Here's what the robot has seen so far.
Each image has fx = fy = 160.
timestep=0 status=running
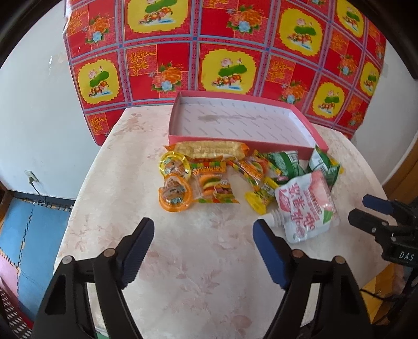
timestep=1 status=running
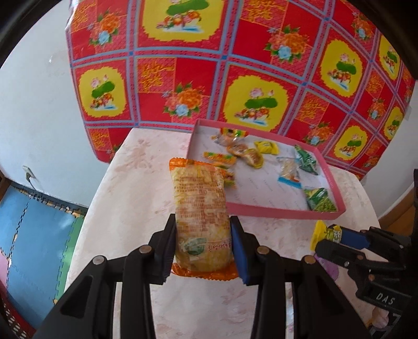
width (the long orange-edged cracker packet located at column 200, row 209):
4 centimeters
